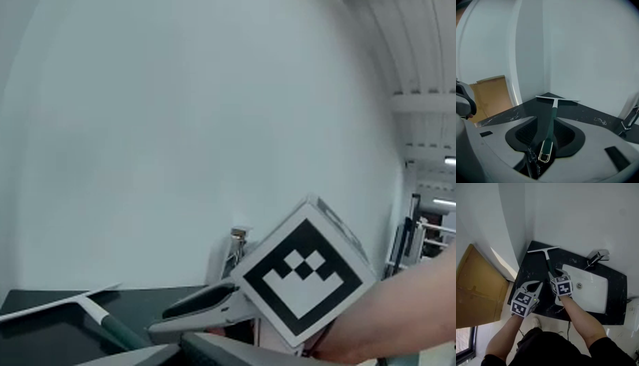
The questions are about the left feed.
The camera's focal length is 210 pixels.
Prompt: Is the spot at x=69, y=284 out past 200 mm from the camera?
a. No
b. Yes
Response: b

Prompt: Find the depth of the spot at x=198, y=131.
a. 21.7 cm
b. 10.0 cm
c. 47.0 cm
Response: c

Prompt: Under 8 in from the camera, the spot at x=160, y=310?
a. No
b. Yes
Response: a

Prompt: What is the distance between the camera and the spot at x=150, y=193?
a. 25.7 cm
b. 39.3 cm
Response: b

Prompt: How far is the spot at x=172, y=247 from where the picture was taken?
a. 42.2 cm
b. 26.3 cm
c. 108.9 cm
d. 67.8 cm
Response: a

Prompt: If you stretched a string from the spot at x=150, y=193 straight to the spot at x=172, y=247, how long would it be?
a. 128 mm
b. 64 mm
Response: a

